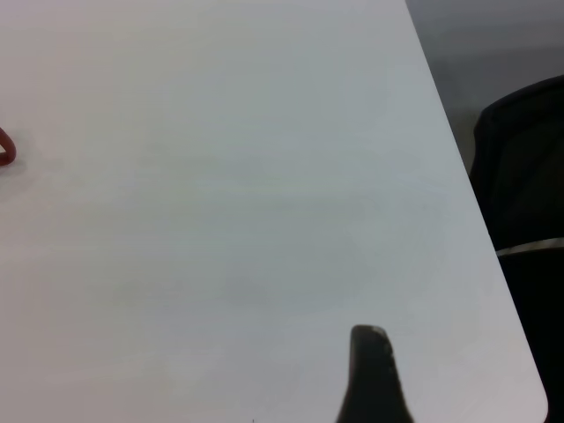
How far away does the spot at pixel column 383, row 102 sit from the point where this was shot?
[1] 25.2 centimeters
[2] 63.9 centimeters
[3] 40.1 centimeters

[2] 63.9 centimeters

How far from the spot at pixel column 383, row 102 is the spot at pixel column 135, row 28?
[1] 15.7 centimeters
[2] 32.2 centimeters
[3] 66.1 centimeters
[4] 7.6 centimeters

[2] 32.2 centimeters

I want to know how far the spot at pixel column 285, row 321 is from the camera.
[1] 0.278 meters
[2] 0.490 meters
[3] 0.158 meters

[2] 0.490 meters

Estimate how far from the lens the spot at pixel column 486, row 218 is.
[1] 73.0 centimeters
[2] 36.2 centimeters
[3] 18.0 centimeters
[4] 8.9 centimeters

[1] 73.0 centimeters

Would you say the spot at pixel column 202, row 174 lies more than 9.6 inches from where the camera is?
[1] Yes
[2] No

[1] Yes

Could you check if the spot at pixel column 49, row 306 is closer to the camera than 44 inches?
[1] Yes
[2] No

[1] Yes

